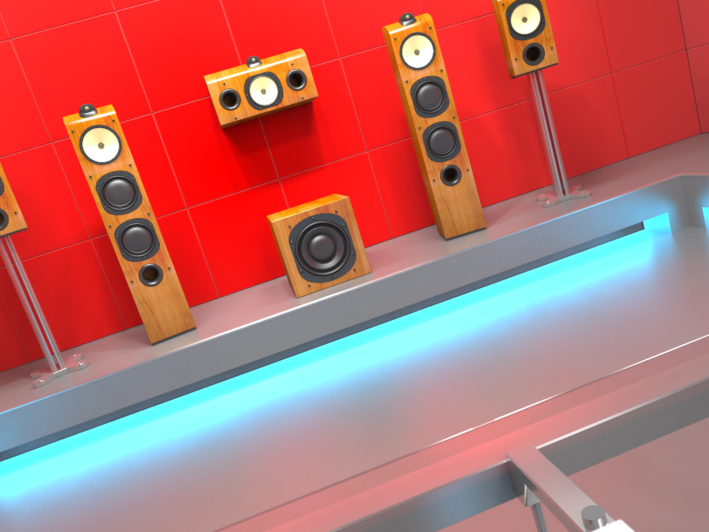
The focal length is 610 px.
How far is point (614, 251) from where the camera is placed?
2852 mm

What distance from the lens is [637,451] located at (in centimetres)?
29

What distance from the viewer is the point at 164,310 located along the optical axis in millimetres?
2687

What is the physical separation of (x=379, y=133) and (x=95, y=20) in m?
1.50

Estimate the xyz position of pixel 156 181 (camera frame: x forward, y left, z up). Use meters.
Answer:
(3.12, 1.01, 0.43)

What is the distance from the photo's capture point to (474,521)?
0.28 m

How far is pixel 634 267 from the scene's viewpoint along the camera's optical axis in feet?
8.40

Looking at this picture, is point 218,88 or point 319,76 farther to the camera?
point 319,76

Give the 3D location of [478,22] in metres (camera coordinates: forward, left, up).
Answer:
(3.32, -0.67, 1.32)

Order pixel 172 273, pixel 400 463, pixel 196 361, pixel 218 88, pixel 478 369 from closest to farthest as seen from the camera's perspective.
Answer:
pixel 400 463 < pixel 478 369 < pixel 196 361 < pixel 172 273 < pixel 218 88

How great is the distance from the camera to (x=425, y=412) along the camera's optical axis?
189 centimetres

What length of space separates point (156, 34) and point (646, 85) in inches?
108

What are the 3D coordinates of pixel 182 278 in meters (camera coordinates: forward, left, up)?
(3.22, 0.90, -0.07)

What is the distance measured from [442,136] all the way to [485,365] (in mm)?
1196

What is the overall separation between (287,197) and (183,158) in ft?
1.84

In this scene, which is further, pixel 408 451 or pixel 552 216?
pixel 552 216

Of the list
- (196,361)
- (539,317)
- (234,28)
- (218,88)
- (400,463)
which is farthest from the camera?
(234,28)

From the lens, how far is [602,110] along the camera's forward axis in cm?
355

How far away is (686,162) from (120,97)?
281 centimetres

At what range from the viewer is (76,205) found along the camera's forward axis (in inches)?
121

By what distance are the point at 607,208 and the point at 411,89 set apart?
1036mm

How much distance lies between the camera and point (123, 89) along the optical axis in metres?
3.03

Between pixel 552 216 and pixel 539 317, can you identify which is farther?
pixel 552 216
